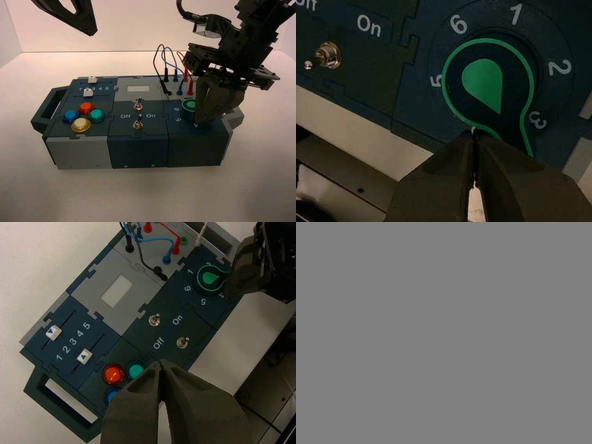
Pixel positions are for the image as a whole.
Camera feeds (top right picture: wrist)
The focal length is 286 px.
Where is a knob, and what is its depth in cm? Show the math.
Location: (488, 88)
Endpoints: (442, 91), (533, 95)
Apparent size = sqrt((533 - 442)**2 + (95 - 91)**2) = 91 px
Physical size ~ 4.1 cm
Distance from the camera = focal length * physical size / apparent size = 286 * 4.1 / 91 = 12.9 cm
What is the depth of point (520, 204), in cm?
7.2
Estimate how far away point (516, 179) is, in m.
0.083
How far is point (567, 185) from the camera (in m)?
0.078
